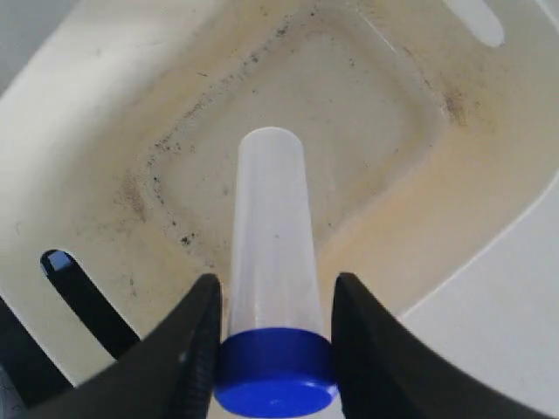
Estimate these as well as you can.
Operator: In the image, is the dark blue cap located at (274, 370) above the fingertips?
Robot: nope
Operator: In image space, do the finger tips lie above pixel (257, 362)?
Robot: yep
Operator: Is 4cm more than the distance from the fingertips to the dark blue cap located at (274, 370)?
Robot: yep
